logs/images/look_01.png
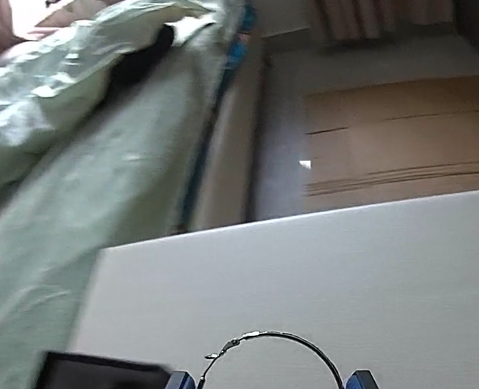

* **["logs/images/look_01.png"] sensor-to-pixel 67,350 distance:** 29.2cm
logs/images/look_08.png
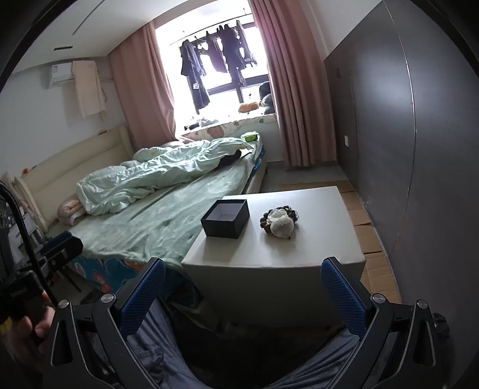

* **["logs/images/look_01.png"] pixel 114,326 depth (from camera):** 28.0cm
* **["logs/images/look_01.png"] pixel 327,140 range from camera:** 106.0cm
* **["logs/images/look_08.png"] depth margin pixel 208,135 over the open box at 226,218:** 151.7cm
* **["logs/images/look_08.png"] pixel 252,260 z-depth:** 38.8cm
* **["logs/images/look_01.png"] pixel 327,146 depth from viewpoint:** 104.2cm
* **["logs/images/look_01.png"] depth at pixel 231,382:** 21.3cm
